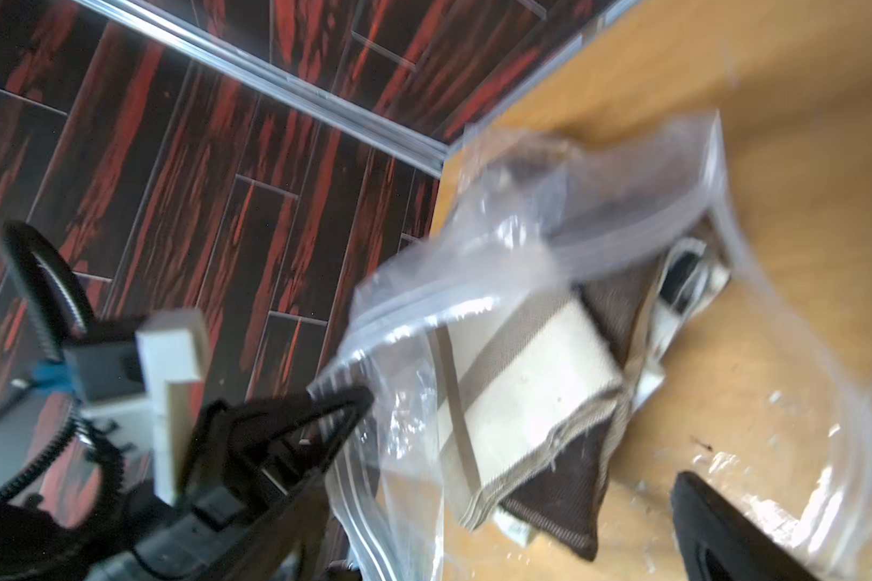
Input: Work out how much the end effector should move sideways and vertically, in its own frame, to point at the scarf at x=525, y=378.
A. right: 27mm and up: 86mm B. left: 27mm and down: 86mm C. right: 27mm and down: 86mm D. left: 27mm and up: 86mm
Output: C. right: 27mm and down: 86mm
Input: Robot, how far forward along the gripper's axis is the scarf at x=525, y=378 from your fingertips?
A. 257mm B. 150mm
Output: B. 150mm
